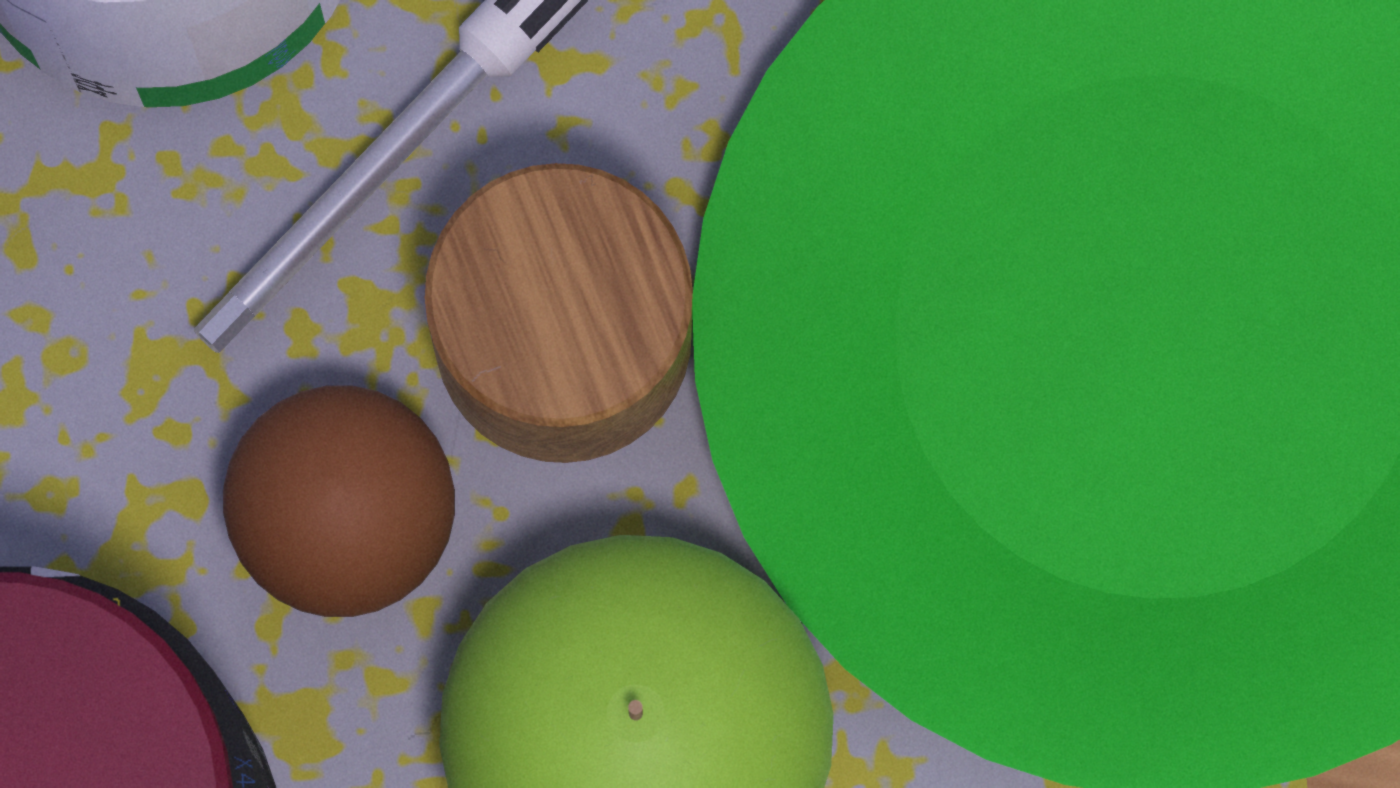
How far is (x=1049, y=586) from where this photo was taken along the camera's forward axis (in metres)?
1.076

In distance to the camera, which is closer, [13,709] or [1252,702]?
[13,709]

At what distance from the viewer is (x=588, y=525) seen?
1.082 m

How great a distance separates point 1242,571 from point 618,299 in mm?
132

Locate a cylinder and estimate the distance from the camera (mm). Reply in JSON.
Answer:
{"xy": [560, 312], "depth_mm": 1042}

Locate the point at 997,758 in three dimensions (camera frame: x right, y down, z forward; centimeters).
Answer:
(5.5, 6.7, 105.8)

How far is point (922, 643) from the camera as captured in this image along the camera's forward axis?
3.494 feet

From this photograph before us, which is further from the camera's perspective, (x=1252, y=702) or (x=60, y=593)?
(x=1252, y=702)

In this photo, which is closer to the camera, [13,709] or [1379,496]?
[13,709]

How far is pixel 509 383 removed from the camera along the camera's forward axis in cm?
103.9

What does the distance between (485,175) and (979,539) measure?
0.117 meters

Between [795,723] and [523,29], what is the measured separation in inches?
5.90

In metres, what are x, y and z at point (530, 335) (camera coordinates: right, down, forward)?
(-0.031, -0.011, 1.041)

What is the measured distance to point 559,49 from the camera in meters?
1.097

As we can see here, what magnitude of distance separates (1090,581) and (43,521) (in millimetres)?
197

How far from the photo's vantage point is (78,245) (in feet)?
3.577

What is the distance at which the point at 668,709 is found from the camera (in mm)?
1011

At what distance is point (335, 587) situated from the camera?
1.046 meters
